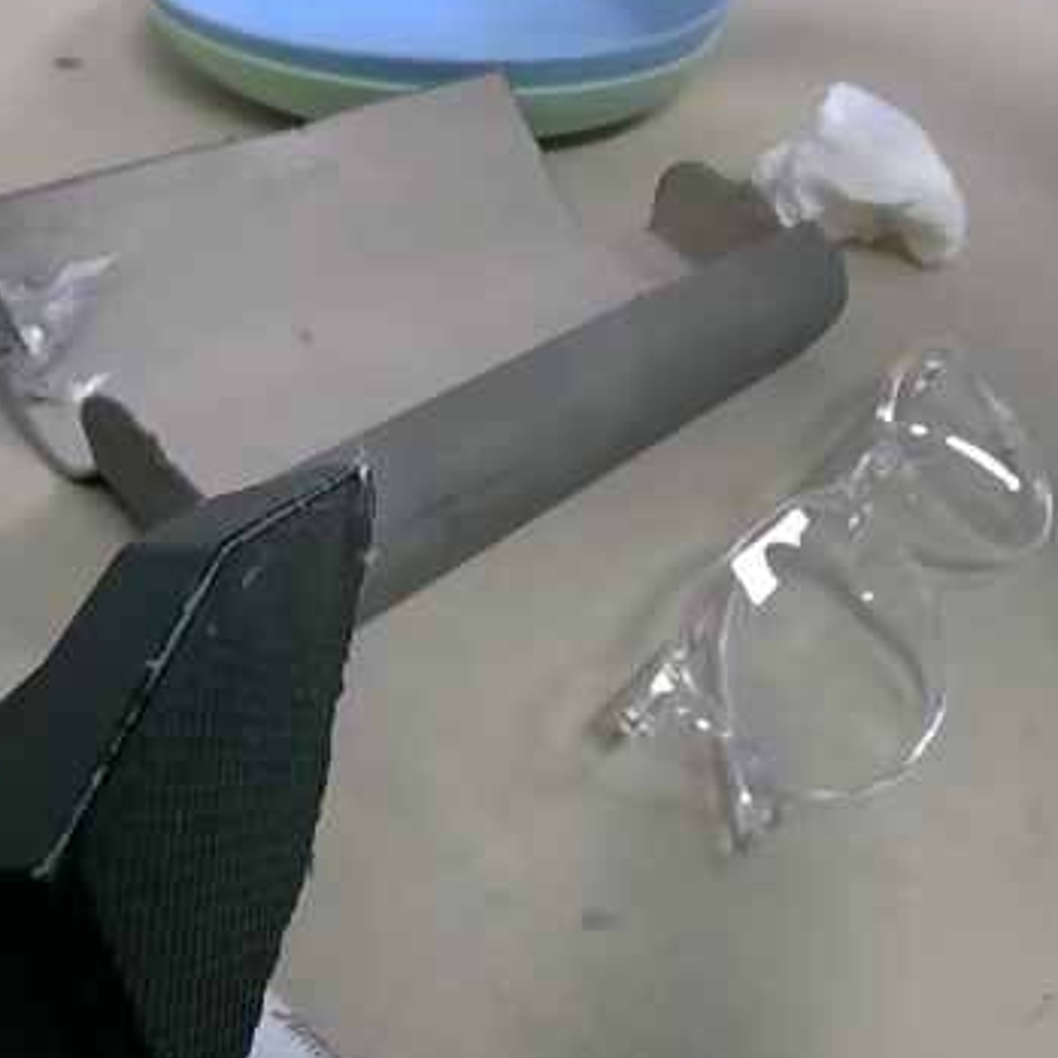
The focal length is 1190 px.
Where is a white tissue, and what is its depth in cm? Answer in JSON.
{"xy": [871, 177], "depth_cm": 29.0}
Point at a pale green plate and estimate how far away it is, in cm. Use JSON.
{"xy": [298, 92], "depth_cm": 30.2}
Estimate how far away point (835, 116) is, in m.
0.301
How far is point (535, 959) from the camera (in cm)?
13.5
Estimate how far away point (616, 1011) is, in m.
0.131
